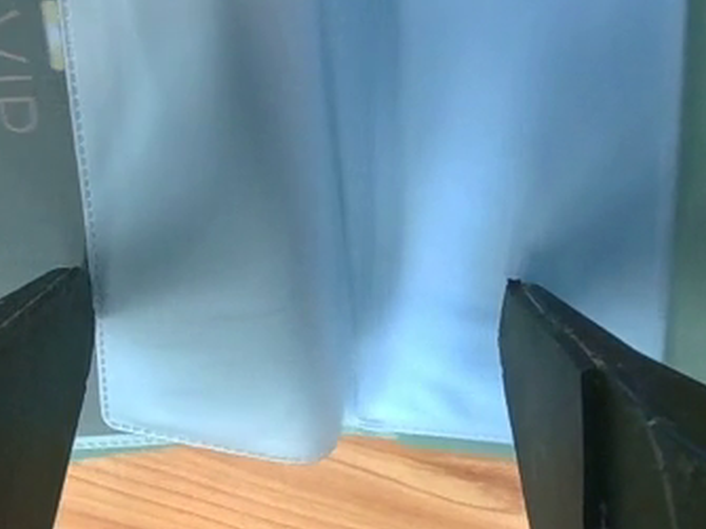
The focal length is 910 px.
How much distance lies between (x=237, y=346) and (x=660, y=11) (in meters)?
0.083

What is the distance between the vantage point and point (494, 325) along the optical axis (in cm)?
15.2

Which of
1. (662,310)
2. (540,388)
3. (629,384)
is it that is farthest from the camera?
(662,310)

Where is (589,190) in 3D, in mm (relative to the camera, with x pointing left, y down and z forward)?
(-36, -11, 138)

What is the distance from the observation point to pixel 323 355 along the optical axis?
0.152 m

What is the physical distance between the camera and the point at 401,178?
144 mm

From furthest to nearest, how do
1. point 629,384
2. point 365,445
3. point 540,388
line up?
1. point 365,445
2. point 540,388
3. point 629,384

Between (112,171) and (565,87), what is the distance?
0.070 metres

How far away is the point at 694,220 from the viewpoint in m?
0.138

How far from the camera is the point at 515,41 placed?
13.0cm

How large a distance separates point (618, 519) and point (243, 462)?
116 millimetres

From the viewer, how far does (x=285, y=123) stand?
13.4 centimetres

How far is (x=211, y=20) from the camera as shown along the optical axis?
127 mm

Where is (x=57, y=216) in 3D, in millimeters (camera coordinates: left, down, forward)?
(48, -8, 145)

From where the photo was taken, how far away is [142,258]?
14.5 centimetres

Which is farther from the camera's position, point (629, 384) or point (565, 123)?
point (565, 123)

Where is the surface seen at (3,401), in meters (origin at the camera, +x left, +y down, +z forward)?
(0.043, 0.017, 0.111)

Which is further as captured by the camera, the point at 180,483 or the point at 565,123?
the point at 180,483

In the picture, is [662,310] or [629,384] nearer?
[629,384]

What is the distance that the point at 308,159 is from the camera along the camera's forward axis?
0.138 metres

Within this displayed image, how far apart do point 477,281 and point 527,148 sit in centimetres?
2.5

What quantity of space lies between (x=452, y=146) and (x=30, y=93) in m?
0.065

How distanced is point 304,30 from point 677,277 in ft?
0.226
